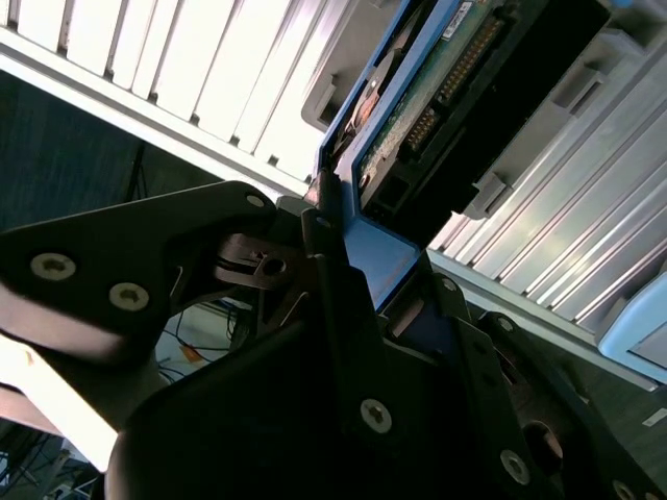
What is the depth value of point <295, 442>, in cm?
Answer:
About 6.4 cm.
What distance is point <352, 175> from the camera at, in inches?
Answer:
About 6.1 in.
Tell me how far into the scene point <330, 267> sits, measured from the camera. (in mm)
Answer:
About 97 mm.
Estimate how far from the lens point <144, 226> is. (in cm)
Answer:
About 8.6 cm.
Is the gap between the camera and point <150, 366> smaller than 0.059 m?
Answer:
No.
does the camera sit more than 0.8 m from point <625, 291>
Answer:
No.
